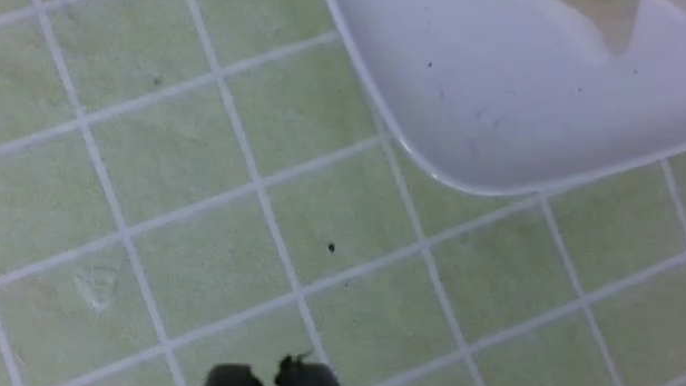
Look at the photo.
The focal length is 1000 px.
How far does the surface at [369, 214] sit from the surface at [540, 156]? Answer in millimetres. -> approx. 62 millimetres
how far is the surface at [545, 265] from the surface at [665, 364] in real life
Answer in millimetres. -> approx. 57 millimetres
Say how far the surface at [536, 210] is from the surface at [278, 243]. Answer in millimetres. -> approx. 94 millimetres
